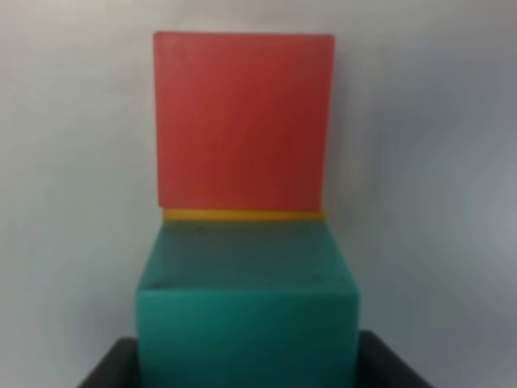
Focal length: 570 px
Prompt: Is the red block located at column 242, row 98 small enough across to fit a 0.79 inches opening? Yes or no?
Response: no

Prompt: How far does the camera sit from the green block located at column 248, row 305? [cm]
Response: Depth: 10.4 centimetres.

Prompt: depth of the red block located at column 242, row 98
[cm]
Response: Maybe 13.2 centimetres.

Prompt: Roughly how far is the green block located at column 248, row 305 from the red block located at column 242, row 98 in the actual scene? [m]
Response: They're about 0.052 metres apart.

